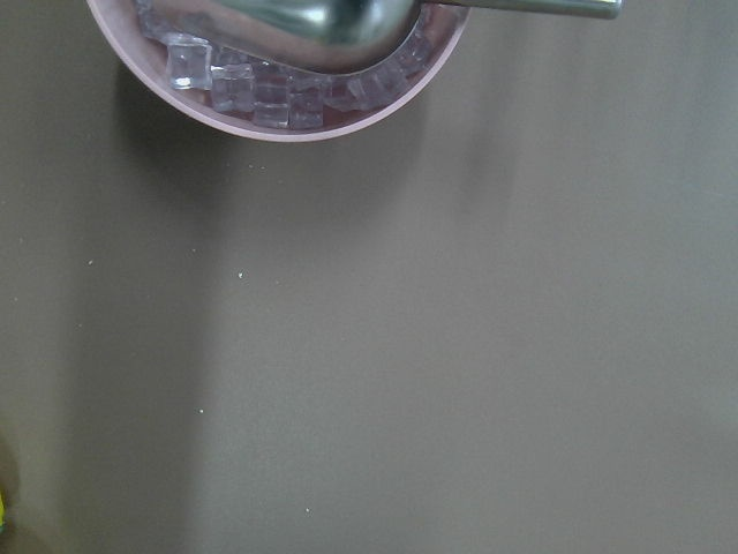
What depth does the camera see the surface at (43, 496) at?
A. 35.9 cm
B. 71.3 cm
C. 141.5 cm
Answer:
A
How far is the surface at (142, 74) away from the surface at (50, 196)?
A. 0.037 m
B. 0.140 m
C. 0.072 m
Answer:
B
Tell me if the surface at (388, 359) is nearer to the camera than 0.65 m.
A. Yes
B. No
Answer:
A
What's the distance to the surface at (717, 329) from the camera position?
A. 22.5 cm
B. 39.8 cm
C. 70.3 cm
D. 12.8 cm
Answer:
B
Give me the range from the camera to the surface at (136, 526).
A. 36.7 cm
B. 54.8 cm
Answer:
A
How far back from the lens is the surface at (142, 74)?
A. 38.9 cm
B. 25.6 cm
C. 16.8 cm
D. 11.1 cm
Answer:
B
